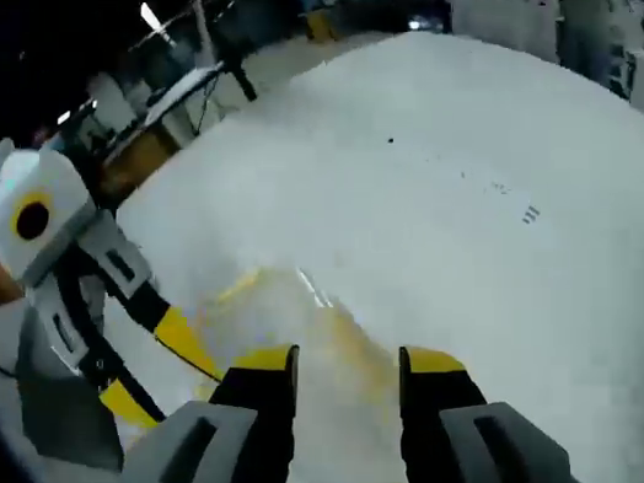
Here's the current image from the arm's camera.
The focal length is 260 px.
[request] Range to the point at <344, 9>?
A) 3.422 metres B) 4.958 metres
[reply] A) 3.422 metres
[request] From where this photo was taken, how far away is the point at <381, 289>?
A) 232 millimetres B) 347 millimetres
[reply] A) 232 millimetres
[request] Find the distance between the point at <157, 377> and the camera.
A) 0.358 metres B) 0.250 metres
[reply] B) 0.250 metres
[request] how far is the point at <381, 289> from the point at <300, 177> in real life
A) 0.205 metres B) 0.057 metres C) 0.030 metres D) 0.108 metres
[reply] A) 0.205 metres
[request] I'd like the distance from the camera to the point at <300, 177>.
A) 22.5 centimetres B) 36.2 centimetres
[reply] B) 36.2 centimetres
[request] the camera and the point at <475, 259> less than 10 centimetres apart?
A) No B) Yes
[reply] A) No
